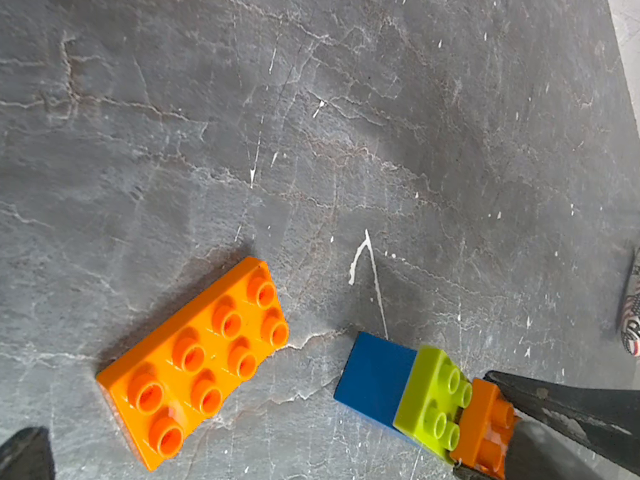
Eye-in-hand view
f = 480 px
Which is nearer the left edge of the frame, the blue brick at pixel [376, 374] or the orange oblong brick at pixel [168, 386]? the orange oblong brick
Dragging a cursor across the photo from the right edge to the left edge, which would it pass first, the orange oblong brick at pixel [168, 386] or the blue brick at pixel [376, 374]? the blue brick
